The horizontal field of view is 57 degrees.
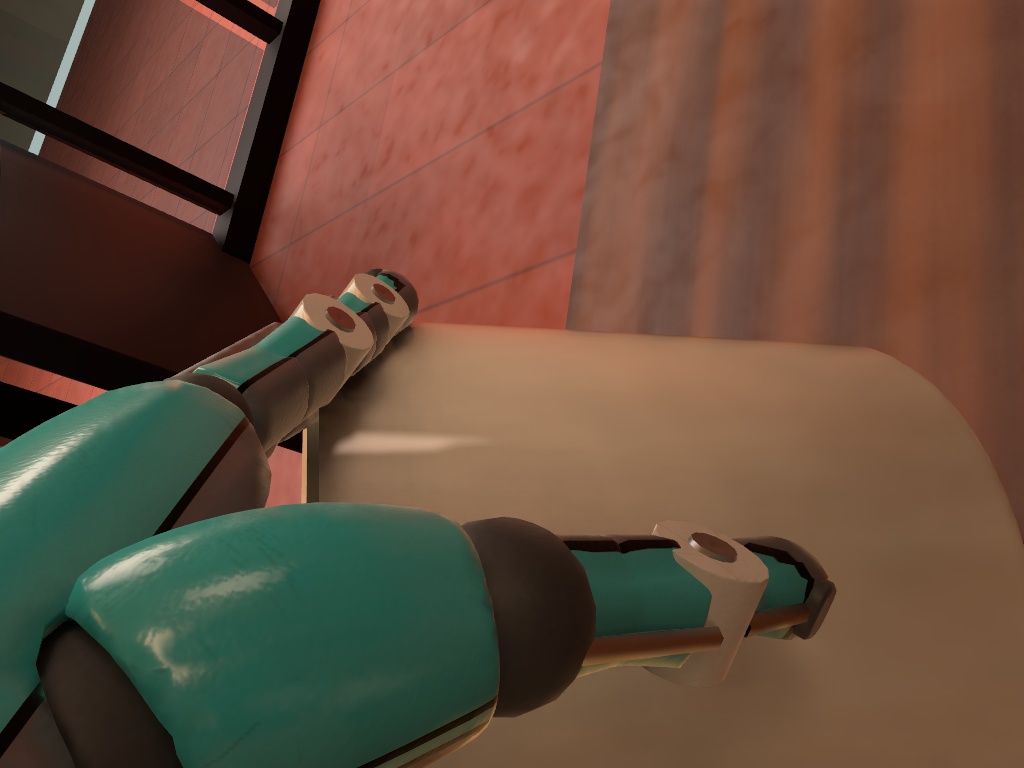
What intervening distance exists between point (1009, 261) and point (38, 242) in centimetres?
154.7

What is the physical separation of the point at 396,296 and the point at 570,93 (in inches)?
50.89

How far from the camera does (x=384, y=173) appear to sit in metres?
1.758

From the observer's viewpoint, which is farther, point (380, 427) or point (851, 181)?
point (851, 181)

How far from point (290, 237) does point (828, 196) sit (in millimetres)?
1802

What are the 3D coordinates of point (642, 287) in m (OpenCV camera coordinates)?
(0.054, -0.040, 0.392)

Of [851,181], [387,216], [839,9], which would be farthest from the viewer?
[387,216]

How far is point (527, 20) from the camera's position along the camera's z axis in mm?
1531

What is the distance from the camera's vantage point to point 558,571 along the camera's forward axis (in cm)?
6.9

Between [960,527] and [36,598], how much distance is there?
4.63 inches

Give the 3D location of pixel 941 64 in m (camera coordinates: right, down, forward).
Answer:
(0.144, -0.107, 0.315)

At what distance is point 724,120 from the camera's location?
388 millimetres

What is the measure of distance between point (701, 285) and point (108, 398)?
0.308 meters

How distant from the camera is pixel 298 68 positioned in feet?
7.660

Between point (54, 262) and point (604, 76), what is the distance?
1262 millimetres

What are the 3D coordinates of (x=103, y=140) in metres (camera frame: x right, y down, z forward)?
(-0.870, -0.519, 2.003)

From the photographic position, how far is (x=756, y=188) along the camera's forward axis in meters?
0.361

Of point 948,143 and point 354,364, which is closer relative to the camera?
point 354,364

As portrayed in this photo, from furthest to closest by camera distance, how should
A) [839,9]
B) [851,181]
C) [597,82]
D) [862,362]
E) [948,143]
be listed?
[597,82], [839,9], [851,181], [948,143], [862,362]

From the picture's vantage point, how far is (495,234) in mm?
1386

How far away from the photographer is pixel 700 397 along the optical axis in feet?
0.445

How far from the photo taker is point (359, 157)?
1875mm

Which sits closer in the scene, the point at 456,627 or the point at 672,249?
the point at 456,627
